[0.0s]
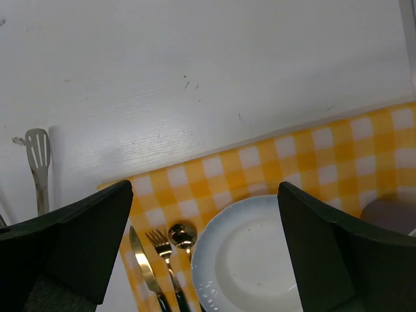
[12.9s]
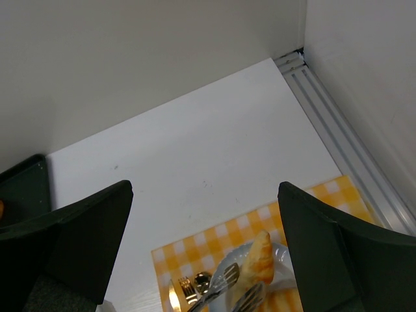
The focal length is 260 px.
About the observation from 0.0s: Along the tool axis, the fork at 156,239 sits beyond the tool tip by 2.4 inches.
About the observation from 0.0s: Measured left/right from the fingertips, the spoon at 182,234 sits 1.5 inches left.
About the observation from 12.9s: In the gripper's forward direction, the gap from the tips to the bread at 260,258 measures 1.8 inches.
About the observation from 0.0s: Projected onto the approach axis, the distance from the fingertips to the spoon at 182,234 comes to 2.5 inches.
